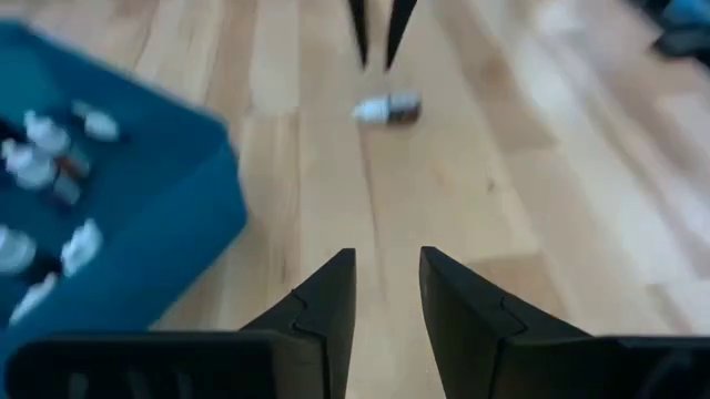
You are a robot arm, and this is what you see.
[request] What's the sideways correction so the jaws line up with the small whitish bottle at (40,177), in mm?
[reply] left by 205
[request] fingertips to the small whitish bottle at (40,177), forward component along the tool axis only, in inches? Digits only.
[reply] 4
